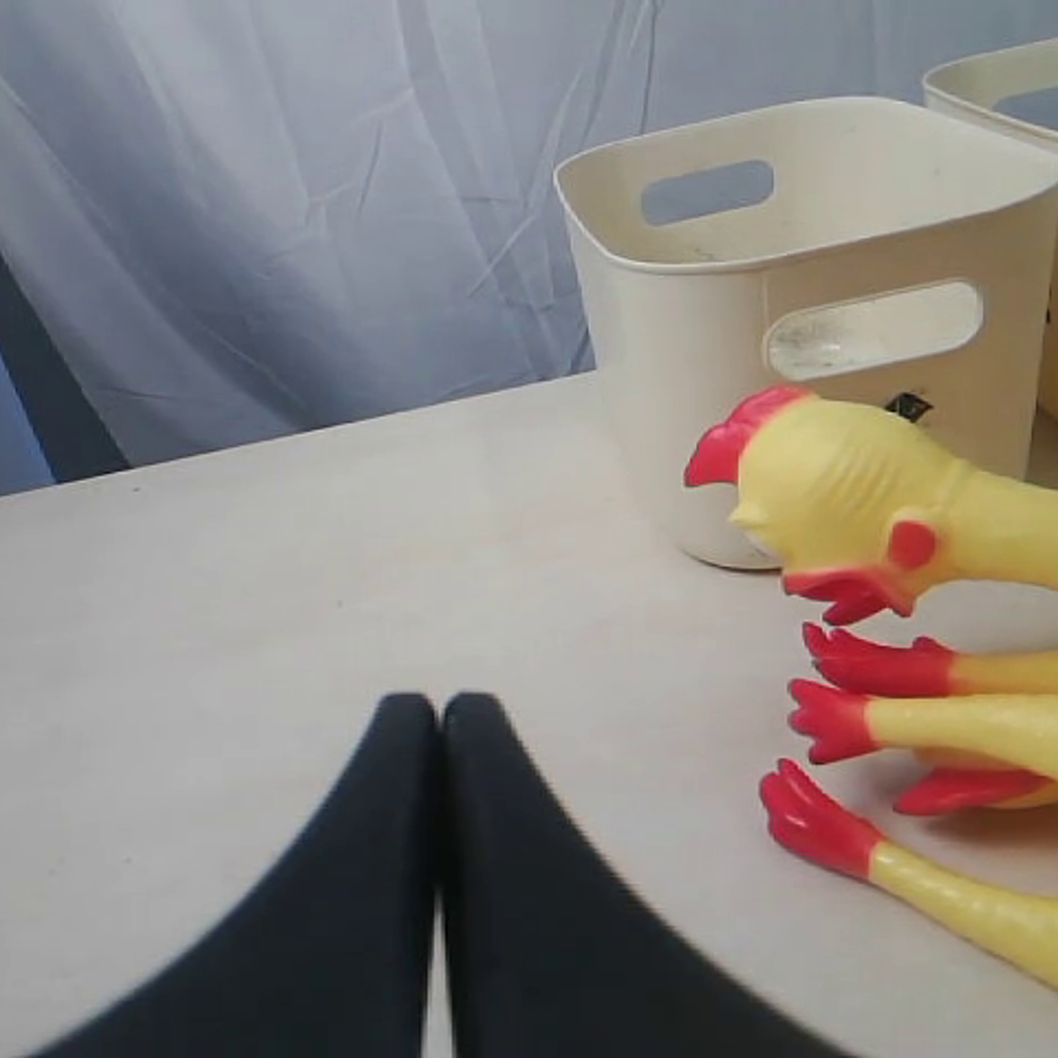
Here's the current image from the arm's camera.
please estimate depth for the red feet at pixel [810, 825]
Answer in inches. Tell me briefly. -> The range from the camera to the red feet at pixel [810, 825] is 12.7 in.
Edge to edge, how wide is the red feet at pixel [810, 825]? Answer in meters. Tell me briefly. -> The span of the red feet at pixel [810, 825] from edge to edge is 0.019 m.
